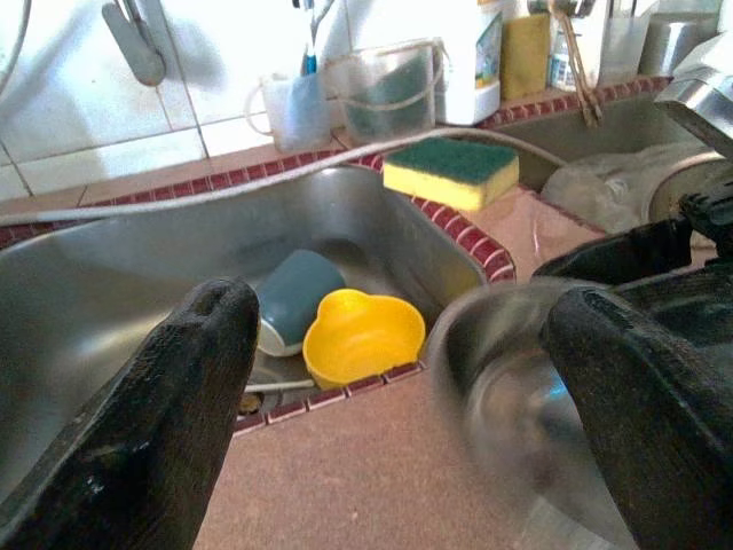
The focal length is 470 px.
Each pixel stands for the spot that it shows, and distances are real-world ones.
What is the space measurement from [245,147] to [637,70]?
0.552 metres

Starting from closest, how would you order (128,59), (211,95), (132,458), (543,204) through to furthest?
(132,458), (543,204), (128,59), (211,95)

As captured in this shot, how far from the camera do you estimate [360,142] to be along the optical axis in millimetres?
499

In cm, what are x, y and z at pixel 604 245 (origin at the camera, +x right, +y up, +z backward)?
(12.1, 1.5, -23.5)

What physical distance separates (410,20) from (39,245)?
1.570ft

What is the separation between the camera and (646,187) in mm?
559

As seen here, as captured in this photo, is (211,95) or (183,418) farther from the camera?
(211,95)

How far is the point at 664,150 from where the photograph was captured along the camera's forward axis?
583 millimetres

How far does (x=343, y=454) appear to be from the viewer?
0.658 feet

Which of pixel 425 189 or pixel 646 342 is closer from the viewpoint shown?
pixel 646 342

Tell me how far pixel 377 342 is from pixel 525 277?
19.2cm

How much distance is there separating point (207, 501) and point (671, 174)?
0.642m

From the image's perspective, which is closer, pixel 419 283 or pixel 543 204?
pixel 543 204

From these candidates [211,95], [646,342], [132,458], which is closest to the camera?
[132,458]

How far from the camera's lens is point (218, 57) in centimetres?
50.1

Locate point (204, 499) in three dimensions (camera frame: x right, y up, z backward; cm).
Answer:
(-2.7, -3.7, -7.5)

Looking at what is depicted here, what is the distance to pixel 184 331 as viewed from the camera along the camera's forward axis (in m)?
0.074

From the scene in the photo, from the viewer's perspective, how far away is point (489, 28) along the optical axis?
0.493 meters

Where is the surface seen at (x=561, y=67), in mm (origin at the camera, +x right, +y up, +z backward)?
(257, 278, -606)

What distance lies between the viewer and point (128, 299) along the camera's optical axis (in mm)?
501

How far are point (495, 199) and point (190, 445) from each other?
0.349 meters

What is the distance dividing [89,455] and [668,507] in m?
0.079

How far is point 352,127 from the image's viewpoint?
494 millimetres
